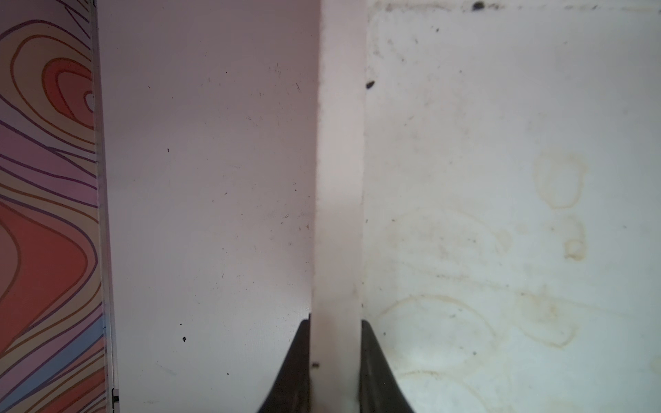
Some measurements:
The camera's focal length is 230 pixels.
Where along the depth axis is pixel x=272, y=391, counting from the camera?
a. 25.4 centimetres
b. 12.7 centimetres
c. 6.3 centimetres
c
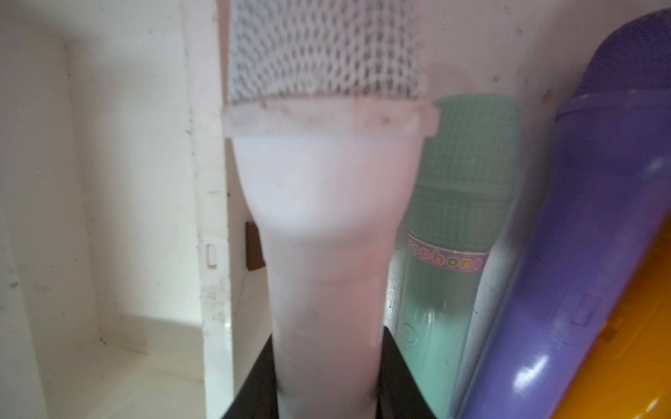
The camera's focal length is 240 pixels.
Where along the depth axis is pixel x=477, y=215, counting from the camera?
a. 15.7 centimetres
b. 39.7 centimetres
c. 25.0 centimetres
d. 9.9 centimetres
d
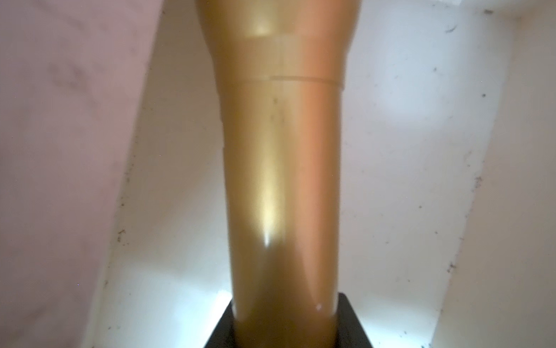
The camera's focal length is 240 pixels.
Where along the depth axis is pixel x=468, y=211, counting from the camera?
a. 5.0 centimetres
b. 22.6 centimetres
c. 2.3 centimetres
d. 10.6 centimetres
d
